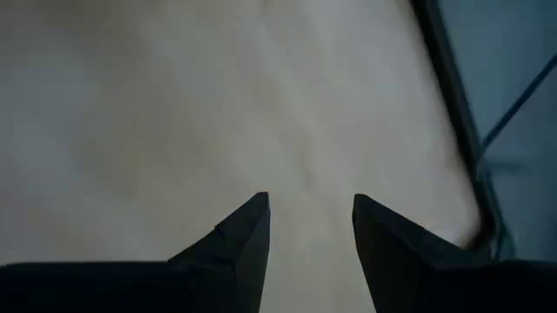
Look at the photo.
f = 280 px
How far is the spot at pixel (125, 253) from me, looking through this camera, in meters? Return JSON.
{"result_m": 0.205}
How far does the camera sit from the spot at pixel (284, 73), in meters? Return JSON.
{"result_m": 0.248}
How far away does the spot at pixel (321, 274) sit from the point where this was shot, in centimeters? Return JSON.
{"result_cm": 29.4}
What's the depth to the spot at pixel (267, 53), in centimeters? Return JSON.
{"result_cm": 23.9}
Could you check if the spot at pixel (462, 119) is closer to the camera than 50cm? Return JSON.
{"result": true}
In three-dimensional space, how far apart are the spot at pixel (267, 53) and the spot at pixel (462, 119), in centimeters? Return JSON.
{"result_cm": 27.6}
